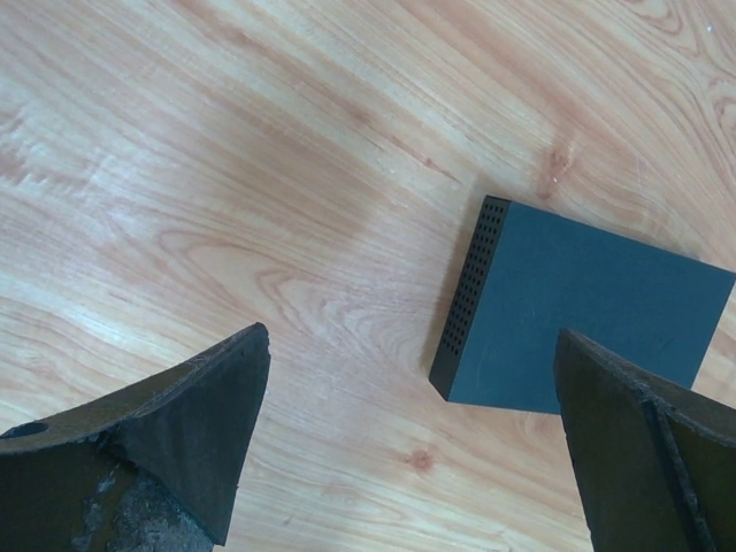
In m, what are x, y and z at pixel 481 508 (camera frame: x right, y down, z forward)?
(0.068, 0.139, 0.288)

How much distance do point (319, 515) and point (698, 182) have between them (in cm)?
28.3

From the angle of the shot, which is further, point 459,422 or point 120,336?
point 459,422

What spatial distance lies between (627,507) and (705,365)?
0.908 feet

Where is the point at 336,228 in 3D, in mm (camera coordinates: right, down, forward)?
(-14, -21, 226)

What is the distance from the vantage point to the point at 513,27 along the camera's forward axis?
0.223 meters

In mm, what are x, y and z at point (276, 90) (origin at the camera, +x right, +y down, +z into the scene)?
(-37, -75, 206)

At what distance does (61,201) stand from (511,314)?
0.629 ft

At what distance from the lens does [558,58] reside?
0.762 feet

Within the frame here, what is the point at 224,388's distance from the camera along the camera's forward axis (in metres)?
0.118

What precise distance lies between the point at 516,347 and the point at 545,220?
0.206 ft

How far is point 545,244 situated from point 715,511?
0.170m

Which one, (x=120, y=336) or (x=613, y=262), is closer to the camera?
(x=120, y=336)

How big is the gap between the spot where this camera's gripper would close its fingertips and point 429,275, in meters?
0.098

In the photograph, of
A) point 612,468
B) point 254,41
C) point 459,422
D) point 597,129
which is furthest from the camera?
point 459,422

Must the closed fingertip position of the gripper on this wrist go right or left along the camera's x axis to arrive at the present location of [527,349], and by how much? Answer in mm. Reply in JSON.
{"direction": "right", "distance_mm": 66}

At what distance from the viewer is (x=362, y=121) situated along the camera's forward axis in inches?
8.56

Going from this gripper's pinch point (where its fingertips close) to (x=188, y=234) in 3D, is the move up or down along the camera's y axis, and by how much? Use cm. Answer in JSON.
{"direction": "up", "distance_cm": 3.6}

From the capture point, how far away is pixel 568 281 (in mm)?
235

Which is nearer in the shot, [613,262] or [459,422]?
[613,262]

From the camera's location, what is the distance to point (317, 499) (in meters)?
0.258

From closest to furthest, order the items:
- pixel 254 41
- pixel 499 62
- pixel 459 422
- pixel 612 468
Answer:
pixel 612 468 < pixel 254 41 < pixel 499 62 < pixel 459 422

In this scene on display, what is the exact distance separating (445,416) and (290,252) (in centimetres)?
12.3

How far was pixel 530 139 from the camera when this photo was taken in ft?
0.784

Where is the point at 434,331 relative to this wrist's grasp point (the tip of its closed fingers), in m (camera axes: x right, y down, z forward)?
(0.022, 0.010, 0.103)

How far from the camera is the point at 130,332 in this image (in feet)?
0.705

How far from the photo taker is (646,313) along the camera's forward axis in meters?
0.253
